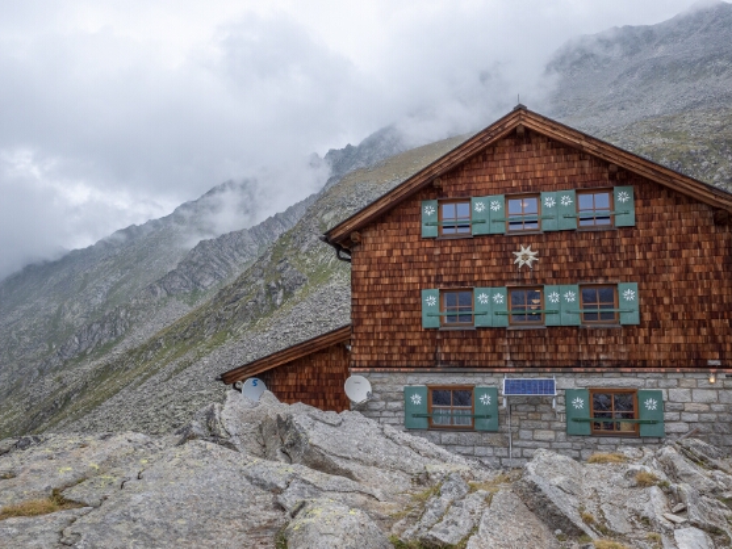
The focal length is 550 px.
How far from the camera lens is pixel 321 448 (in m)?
10.7

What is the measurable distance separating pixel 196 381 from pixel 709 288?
42.7 meters

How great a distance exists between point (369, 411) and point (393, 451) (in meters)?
6.59

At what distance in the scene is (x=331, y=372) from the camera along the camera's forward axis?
68.2 ft

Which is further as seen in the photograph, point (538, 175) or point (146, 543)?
point (538, 175)

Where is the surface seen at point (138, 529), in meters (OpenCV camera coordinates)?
(-2.73, 3.07, 6.63)

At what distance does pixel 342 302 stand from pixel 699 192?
41.0 meters

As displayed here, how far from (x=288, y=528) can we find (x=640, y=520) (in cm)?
506

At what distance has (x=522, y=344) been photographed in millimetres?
17478

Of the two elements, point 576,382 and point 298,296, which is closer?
point 576,382

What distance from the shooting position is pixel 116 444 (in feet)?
33.5

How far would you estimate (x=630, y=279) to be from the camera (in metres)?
16.9

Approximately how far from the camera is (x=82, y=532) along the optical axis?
6.37 meters

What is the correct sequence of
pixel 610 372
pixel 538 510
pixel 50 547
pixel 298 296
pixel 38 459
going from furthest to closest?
pixel 298 296 → pixel 610 372 → pixel 38 459 → pixel 538 510 → pixel 50 547

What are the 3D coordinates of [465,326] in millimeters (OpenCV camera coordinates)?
(3218, 1676, 17923)

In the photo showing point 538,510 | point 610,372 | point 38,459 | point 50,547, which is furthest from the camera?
point 610,372

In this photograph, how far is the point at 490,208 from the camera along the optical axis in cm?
1833

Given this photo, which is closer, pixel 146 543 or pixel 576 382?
pixel 146 543

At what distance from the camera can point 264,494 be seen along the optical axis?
8.17 metres

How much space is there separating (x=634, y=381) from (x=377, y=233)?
9.21m

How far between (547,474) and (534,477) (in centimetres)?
117

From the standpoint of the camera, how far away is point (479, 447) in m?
17.6

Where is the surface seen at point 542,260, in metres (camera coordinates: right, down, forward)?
(5.59, -0.44, 17.68)
